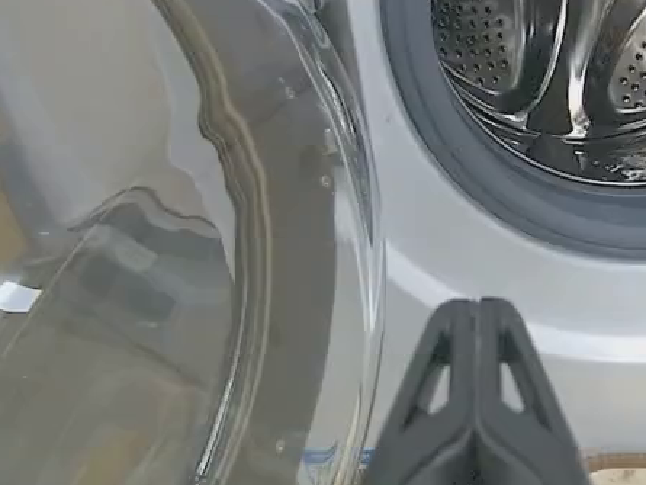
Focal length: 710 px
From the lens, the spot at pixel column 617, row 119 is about 78 cm away.
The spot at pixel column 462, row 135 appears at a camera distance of 45 cm.
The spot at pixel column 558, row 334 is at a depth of 51 cm.
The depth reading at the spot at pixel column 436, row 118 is 45 cm.
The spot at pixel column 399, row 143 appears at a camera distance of 46 cm.
